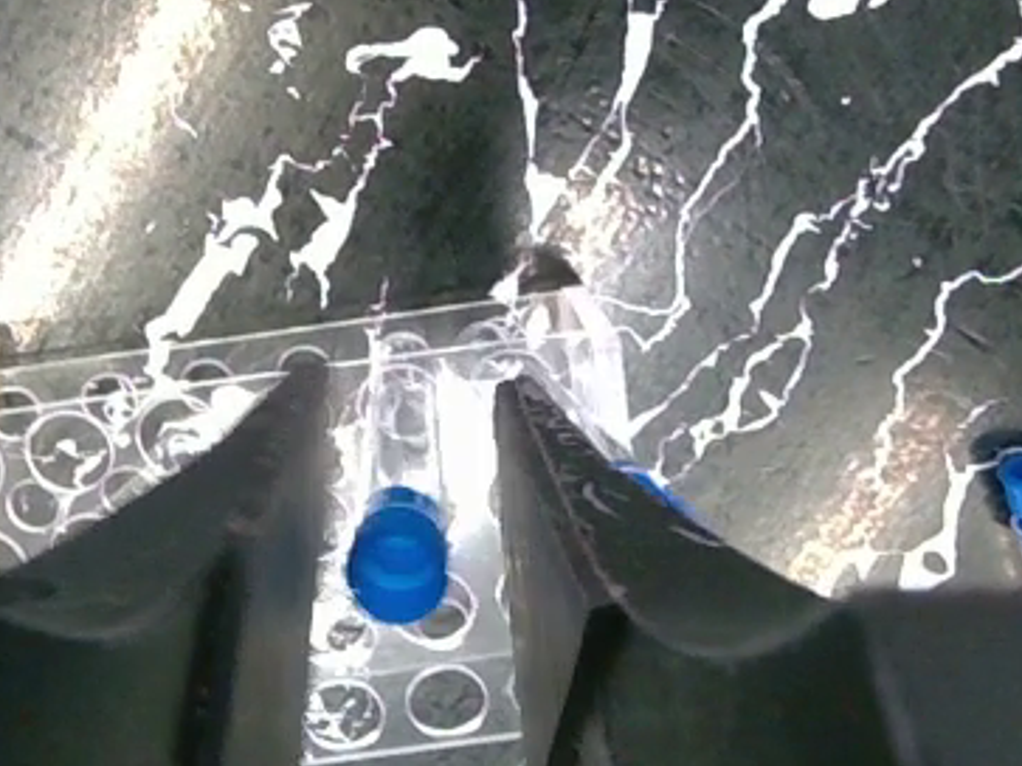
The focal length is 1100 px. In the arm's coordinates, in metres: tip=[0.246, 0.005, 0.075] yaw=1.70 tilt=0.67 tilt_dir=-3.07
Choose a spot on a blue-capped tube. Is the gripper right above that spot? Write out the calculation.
Blue-capped tube: pixel (404, 550)
Spot straight below the gripper: (404, 292)
Error right in the image ≈ -0.002 m
Error up in the image ≈ -0.009 m
Image right, in the arm's axes = (cos(yaw), sin(yaw)) = (cos(1.70), sin(1.70)) = (-0.129, 0.992)
Image up, in the arm's axes = (-sin(yaw), cos(yaw)) = (-0.992, -0.129)
Move = error right × image right + error up × image up = -0.002 × (-0.129, 0.992) + (-0.009) × (-0.992, -0.129) = (0.009, -0.001) m
New position = tip + move = (0.246, 0.005) + (0.009, -0.001) = (0.255, 0.004) m
Length of the move = √(0.009² + (-0.001)²) = 0.009 m
Lined up (within 0.02 m)? 0.009 < 0.02, so yes
